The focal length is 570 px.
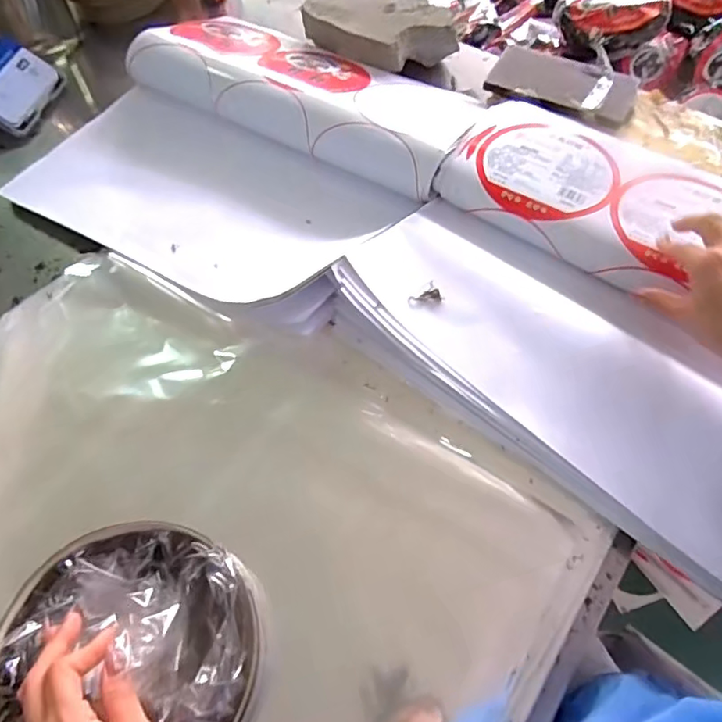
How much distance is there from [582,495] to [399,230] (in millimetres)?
316

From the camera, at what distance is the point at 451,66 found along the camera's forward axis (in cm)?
81.7

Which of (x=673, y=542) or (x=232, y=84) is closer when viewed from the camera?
(x=673, y=542)

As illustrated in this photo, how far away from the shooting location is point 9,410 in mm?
509

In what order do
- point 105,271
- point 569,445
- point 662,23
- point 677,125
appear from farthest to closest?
point 662,23, point 677,125, point 105,271, point 569,445

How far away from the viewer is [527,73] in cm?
72.4

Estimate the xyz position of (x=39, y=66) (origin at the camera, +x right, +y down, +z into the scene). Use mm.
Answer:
(-436, -400, 761)

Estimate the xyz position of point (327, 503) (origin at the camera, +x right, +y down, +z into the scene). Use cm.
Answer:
(-2.9, 12.3, 49.3)

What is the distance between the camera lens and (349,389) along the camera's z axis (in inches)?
21.06

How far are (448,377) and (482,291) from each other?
0.107 metres

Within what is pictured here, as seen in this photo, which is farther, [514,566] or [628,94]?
[628,94]

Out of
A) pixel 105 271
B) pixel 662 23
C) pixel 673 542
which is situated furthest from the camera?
pixel 662 23

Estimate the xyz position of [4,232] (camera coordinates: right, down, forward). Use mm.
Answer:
(-410, -148, 650)

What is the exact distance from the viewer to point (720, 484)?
1.554ft

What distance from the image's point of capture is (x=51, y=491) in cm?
48.4

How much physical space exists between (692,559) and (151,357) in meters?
0.503

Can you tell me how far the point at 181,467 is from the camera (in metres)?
0.507

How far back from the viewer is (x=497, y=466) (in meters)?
0.506

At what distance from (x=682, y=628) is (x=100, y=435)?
1051mm

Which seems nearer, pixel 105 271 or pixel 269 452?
pixel 269 452

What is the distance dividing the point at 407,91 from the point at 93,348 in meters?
0.494

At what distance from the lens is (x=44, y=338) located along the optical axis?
21.41 inches

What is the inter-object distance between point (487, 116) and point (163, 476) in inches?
21.95
